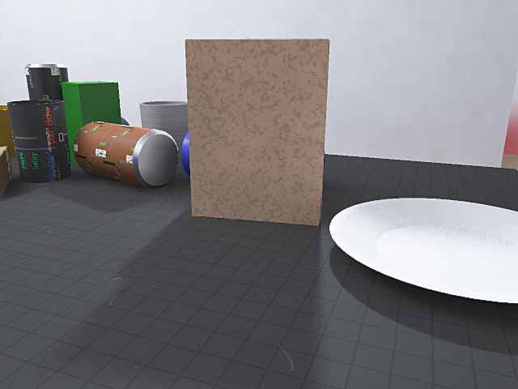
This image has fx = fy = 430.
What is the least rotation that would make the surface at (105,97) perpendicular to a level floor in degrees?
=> 0°.
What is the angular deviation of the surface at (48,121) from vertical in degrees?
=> 1°.
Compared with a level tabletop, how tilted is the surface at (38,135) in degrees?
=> 89°.
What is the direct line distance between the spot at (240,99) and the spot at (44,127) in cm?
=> 26.6 cm.
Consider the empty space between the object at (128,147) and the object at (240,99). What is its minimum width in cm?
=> 8.5 cm.
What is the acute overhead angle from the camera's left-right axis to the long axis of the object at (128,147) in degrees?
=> 37°.
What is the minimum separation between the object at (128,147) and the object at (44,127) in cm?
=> 0.9 cm.
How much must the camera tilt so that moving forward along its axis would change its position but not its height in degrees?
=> 17°.
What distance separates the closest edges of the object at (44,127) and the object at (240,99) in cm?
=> 20.8 cm.
